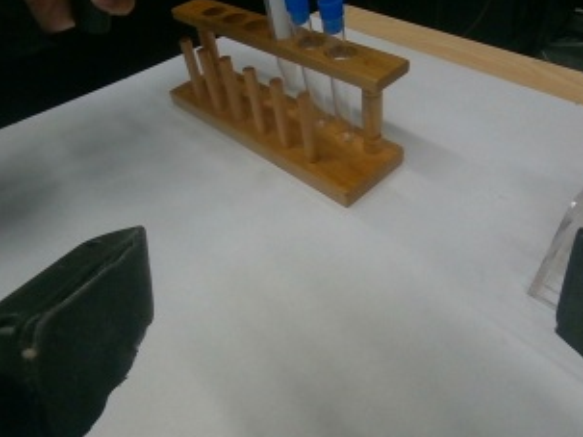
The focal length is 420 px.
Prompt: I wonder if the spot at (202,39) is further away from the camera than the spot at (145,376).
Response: Yes.

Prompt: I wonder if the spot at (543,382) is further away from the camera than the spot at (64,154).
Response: No.

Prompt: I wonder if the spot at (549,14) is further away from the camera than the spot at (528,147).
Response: Yes.

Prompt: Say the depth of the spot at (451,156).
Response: 12.9 in.

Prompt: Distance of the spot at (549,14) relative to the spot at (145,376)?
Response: 66.1 in.

